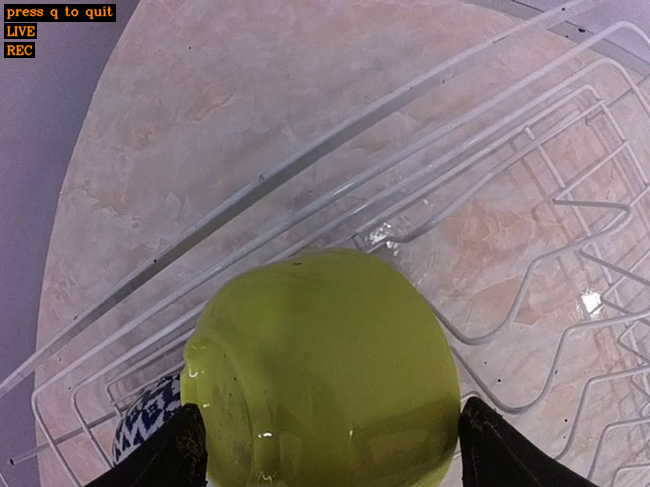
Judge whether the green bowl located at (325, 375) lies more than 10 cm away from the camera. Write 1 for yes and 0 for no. 0
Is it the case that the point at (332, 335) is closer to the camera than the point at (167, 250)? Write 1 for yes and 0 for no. 1
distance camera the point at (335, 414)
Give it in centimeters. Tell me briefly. About 7.8 cm from the camera.
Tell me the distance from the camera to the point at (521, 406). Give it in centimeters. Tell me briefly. Roughly 18.0 cm from the viewpoint.
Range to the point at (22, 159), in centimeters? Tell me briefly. It's about 22.0 cm away.
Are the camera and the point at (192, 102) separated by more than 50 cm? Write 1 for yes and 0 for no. 0
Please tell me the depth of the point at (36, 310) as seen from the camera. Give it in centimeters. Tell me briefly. It's 24.7 cm away.
